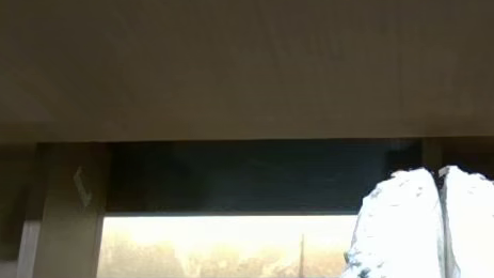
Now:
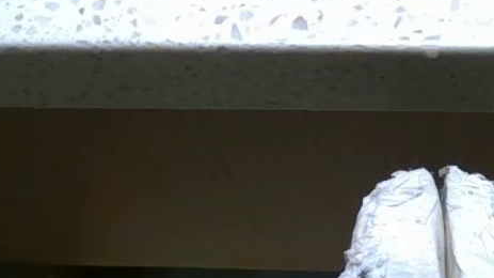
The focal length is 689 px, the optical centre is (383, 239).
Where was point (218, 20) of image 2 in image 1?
out of view
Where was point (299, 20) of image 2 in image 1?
out of view
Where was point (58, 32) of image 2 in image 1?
out of view
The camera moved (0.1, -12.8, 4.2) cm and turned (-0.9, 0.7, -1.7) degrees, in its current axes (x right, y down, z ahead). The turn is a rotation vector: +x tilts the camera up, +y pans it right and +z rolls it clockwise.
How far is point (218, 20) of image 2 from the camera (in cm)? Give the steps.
In image 1: out of view, so can't triangulate
Depth by eye: about 19.5 cm
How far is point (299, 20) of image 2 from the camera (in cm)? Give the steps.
In image 1: out of view, so can't triangulate
Depth by eye: about 19.4 cm
